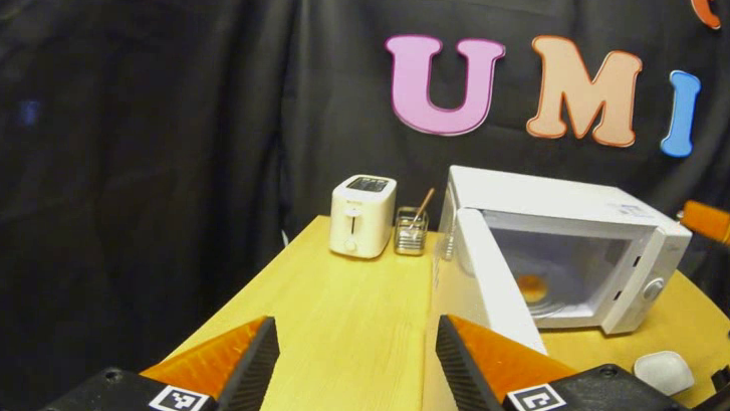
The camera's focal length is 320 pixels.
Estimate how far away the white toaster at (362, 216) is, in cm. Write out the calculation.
Actual size ≈ 13.5 cm
Edges: (330, 212), (393, 220)
Size in the image = √((393 − 330)² + (220 − 212)²) = 64 px
Depth = focal length × actual size / size in the image = 320 × 13.5 / 64 = 67.5 cm
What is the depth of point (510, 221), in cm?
37.6
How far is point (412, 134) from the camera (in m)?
0.850
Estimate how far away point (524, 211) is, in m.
0.370
